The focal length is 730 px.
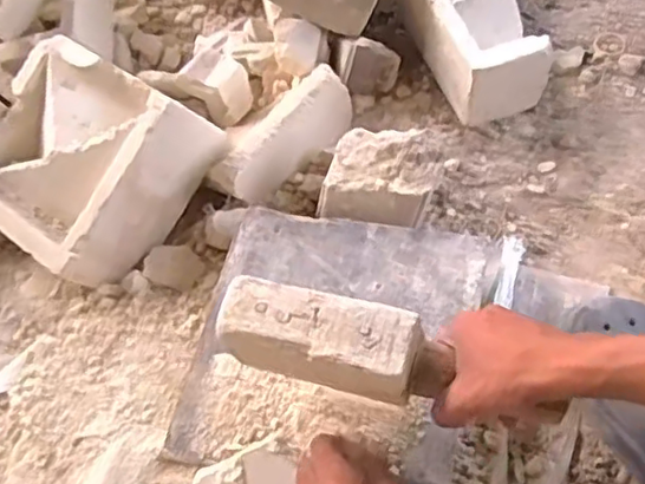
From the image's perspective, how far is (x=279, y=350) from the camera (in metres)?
0.515

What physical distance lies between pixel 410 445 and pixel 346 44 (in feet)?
1.517

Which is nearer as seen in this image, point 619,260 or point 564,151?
point 619,260

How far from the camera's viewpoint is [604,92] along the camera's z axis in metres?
0.817

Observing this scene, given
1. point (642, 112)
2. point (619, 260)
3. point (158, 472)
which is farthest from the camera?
point (642, 112)

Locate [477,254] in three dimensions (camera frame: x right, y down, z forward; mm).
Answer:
(143, 11, 662)

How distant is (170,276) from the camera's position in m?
0.749

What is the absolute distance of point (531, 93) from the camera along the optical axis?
0.809 m

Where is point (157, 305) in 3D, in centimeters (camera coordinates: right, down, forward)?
(-15.7, 6.1, 73.2)

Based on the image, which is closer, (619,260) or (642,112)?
(619,260)

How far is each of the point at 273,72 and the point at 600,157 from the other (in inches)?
15.15

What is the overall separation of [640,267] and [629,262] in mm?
13

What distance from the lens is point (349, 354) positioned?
1.615 ft

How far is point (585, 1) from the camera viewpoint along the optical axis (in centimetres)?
88.2

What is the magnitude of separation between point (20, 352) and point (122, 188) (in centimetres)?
19.1

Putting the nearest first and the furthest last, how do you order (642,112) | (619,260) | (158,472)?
(158,472) → (619,260) → (642,112)

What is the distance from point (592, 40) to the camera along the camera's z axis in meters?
0.850

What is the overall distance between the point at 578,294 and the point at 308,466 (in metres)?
0.341

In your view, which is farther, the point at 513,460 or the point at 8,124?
the point at 8,124

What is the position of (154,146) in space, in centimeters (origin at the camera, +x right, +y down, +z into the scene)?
(-15.5, -8.9, 71.1)

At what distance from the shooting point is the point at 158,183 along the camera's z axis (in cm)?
73.9

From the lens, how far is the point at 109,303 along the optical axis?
0.739 meters

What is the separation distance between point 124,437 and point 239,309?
7.80 inches
